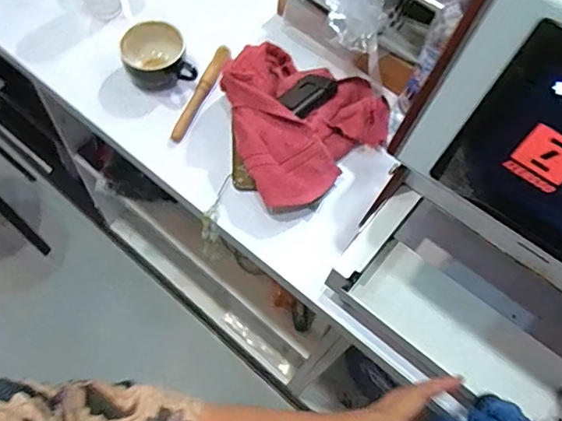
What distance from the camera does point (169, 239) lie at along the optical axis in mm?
1106

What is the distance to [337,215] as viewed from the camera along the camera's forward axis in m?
0.655

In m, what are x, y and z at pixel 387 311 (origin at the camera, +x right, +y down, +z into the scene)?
(0.113, 0.109, 0.550)

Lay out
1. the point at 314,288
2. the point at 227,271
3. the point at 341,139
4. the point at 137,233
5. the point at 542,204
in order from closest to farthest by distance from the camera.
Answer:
the point at 542,204 → the point at 314,288 → the point at 341,139 → the point at 227,271 → the point at 137,233

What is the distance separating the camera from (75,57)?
0.790 metres

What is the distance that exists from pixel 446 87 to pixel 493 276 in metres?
0.406

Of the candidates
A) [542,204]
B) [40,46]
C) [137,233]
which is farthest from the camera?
[137,233]

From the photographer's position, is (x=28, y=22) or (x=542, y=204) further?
(x=28, y=22)

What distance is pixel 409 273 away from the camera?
1.877 ft

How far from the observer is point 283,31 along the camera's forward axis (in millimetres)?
809

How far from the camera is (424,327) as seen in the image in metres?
0.548

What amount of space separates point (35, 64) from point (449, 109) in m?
0.722

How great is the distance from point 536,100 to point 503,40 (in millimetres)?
38

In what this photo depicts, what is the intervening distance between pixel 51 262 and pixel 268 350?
32.50 inches

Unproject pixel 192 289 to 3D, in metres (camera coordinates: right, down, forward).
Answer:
(-0.252, 0.223, 1.396)

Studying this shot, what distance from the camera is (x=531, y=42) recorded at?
26.8cm

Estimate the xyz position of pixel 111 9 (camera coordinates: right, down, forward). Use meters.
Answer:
(-0.279, -0.331, 0.797)

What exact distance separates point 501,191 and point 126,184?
0.912 meters

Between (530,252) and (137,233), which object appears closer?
(530,252)

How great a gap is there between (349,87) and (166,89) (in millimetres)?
267

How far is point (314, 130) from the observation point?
66.8 centimetres

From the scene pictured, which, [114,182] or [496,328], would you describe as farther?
[114,182]

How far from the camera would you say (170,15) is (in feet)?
2.679
